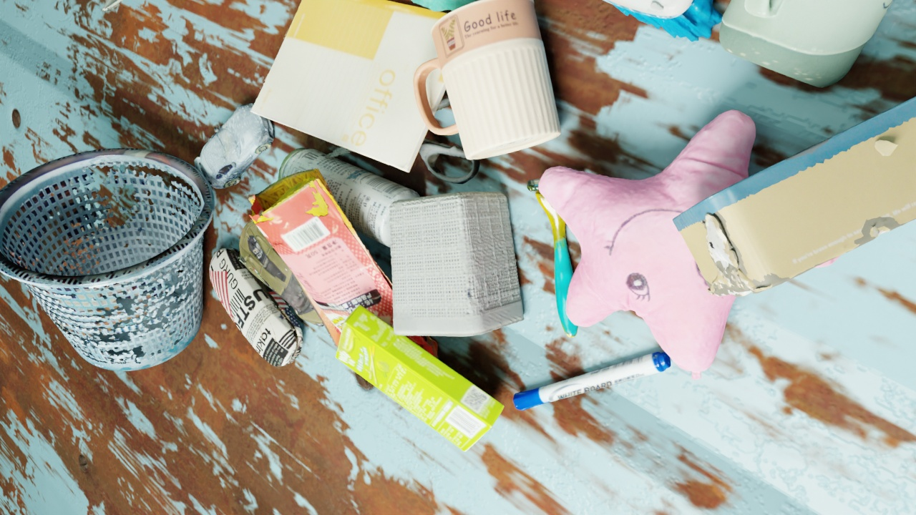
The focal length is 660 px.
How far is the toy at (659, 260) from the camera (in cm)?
46.1
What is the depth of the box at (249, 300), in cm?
75.8
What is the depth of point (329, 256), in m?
0.586
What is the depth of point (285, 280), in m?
0.698
